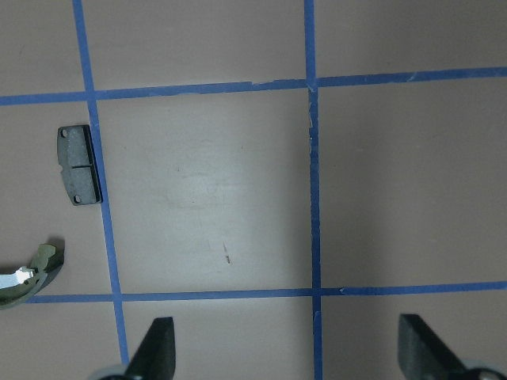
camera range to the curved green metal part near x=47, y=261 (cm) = 41
